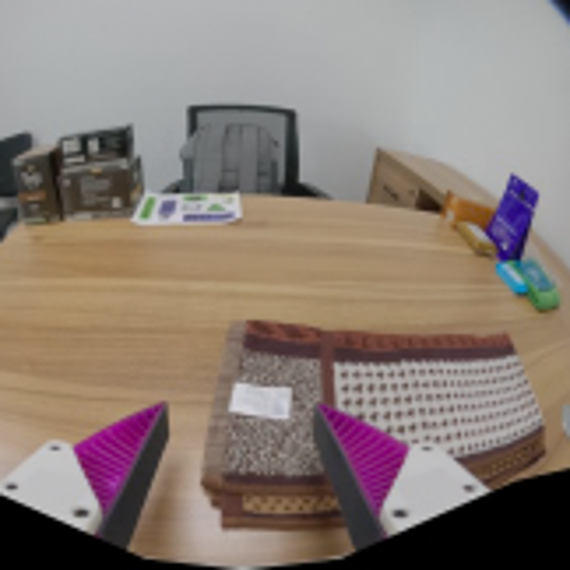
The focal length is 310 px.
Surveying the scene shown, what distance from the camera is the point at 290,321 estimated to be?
0.342 m

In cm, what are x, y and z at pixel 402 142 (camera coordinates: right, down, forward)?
(75.0, -86.5, 164.7)

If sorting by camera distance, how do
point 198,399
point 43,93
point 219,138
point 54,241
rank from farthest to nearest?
point 43,93
point 219,138
point 54,241
point 198,399

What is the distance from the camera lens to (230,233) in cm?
47.9

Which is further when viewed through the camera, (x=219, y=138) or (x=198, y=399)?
(x=219, y=138)

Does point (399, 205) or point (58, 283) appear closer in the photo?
point (58, 283)

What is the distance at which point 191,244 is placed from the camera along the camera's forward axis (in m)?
0.442

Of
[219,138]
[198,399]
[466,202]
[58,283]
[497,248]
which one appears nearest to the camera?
[198,399]

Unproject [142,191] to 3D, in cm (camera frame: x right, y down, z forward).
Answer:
(-27.7, -18.8, 54.5)

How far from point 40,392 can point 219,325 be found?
0.205 m

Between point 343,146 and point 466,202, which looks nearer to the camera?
point 466,202

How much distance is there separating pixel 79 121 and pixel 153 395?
5.507ft

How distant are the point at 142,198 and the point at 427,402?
0.579 meters

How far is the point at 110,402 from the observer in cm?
22.5

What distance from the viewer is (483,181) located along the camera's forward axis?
118.3cm

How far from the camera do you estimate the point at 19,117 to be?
1032mm

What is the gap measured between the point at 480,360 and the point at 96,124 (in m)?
1.801

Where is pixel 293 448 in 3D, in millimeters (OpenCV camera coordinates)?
(10, 125, 214)

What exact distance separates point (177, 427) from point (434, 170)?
1.361 metres

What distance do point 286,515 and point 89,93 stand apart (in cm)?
181.2

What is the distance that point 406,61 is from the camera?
52.62 inches

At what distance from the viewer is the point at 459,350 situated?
0.317 meters

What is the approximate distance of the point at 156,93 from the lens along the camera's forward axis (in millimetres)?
1241
